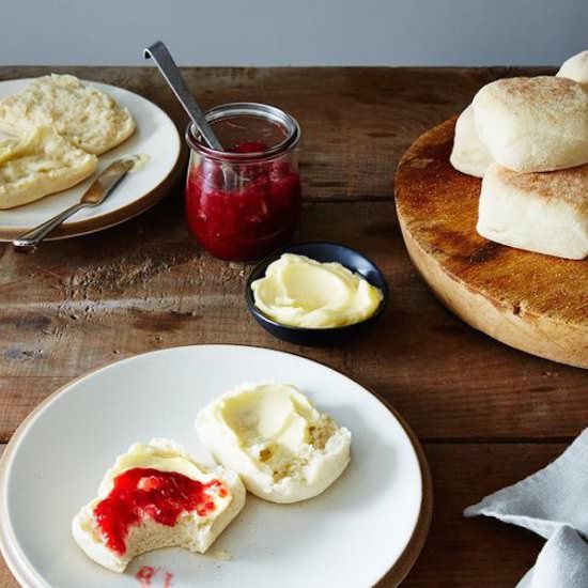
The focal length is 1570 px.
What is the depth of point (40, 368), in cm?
85.5
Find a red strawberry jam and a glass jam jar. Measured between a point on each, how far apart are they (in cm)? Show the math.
Red strawberry jam: at (151, 501), depth ≈ 73.6 cm
Glass jam jar: at (244, 182), depth ≈ 91.4 cm
Offset across the image ≈ 16.7 cm
Depth offset = 91.4 - 73.6 = 17.8 cm
Total distance = √(offset across the image² + depth offset²) = √(16.7² + 17.8²) = 24.4 cm
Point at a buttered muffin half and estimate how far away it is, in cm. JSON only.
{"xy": [275, 441], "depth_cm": 77.0}
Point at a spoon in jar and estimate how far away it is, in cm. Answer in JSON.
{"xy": [182, 91], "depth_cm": 92.8}
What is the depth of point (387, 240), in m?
0.96
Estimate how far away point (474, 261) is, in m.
0.88
